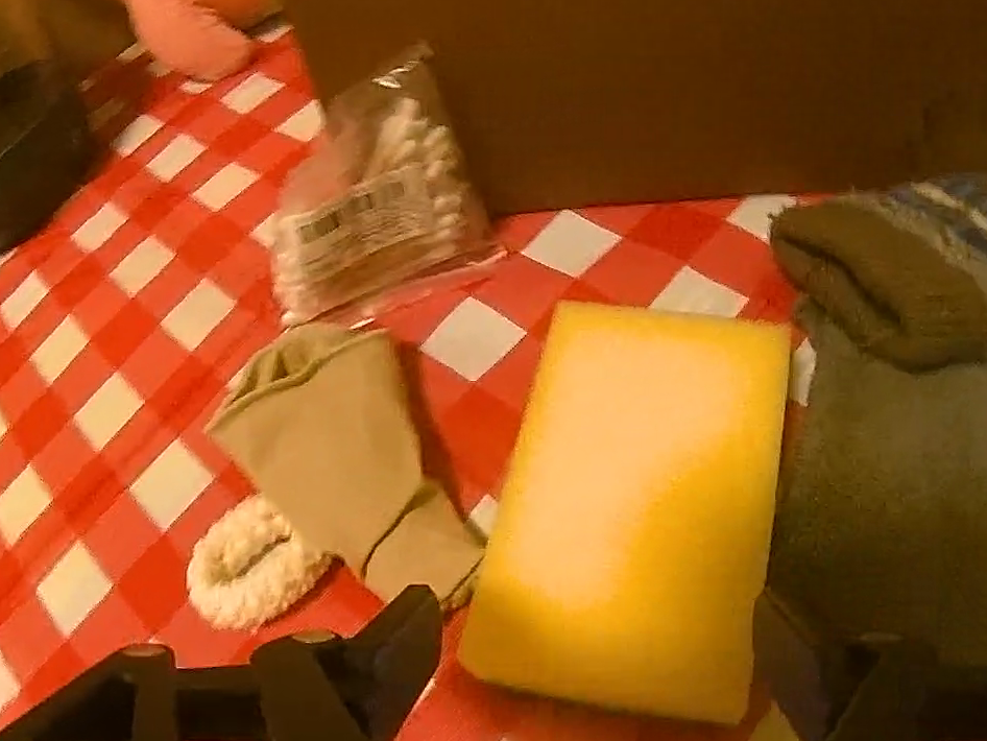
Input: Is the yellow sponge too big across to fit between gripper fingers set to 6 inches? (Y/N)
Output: N
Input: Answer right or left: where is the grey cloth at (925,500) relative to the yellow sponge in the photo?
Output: right
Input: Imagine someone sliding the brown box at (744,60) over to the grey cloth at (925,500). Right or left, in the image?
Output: right
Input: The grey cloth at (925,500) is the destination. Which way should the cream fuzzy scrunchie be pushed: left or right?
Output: right
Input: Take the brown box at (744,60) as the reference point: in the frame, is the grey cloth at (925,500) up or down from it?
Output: down
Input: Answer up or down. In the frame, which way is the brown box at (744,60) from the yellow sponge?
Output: up
